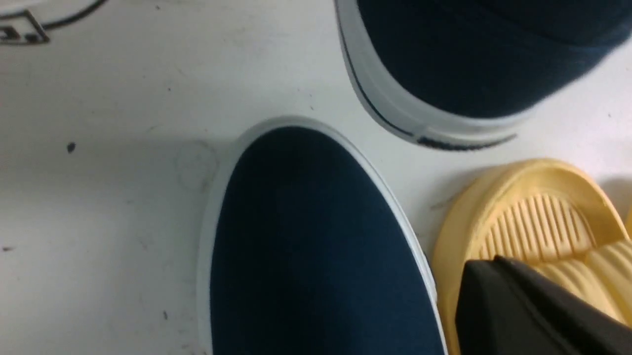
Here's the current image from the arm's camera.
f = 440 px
Input: How far is the surface at [531, 200] from me, looking through this camera?
Output: Approx. 214 mm.
Input: farther from camera: the surface at [147, 31] than the surface at [569, 288]? Answer yes or no.
Output: Yes.
Input: camera to the surface at [534, 251] distance pls
Output: Approx. 206 mm.
Input: Please tell me whether the surface at [570, 277] or the surface at [106, 20] is farther from the camera.
Output: The surface at [106, 20].
Input: Find the distance between the surface at [241, 146] and the camera.
Output: Approx. 207 mm.
